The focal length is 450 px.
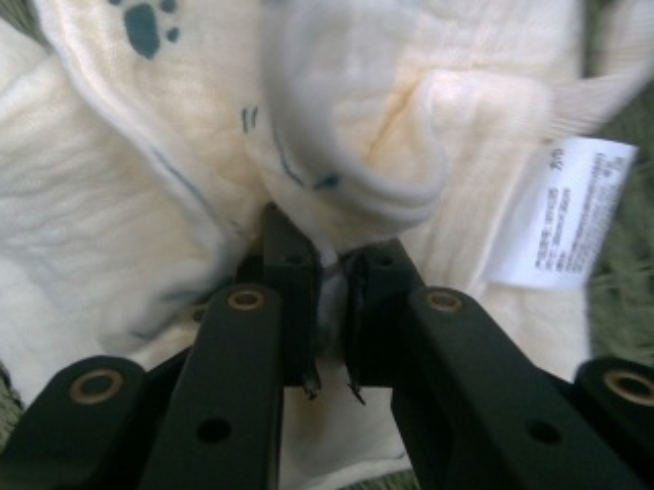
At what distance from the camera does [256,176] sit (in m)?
0.10

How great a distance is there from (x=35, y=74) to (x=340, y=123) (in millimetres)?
66

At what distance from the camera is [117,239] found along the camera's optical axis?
0.10 m

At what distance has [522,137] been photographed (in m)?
0.10

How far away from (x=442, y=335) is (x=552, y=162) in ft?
0.20

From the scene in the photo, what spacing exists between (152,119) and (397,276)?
62 millimetres

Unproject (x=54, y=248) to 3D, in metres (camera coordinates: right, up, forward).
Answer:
(-0.064, -0.001, 0.099)

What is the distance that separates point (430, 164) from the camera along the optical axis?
0.10 m

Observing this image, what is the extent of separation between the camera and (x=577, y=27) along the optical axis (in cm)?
10.1

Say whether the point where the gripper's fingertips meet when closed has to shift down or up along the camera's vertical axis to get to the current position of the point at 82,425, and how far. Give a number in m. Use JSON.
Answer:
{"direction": "down", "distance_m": 0.019}

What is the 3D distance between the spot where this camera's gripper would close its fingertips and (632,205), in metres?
0.07

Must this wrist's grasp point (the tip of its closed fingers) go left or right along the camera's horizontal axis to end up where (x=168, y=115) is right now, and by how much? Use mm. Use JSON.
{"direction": "left", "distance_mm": 36}

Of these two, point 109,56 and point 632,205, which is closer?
point 109,56

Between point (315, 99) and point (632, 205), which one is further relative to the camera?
point (632, 205)

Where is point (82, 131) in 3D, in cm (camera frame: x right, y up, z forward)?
(-5.4, 2.5, 9.3)

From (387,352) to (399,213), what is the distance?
2.9 cm

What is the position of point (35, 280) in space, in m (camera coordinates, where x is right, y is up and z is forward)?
(-0.069, -0.009, 0.100)

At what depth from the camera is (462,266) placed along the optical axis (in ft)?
0.36

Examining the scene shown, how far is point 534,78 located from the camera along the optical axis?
0.341ft

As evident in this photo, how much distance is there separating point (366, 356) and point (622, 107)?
0.08m

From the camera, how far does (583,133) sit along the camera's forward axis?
0.11m

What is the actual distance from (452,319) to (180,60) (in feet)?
0.25

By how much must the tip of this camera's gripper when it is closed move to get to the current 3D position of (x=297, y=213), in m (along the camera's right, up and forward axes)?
(-0.007, 0.009, -0.017)

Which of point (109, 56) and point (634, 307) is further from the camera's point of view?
point (634, 307)

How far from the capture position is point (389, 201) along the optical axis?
0.303ft
